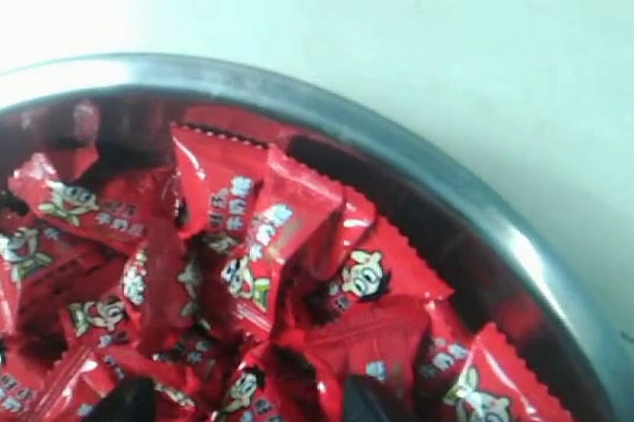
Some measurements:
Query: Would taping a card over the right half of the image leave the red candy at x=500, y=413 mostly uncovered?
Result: no
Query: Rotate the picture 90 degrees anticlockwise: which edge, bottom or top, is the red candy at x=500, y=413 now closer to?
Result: top
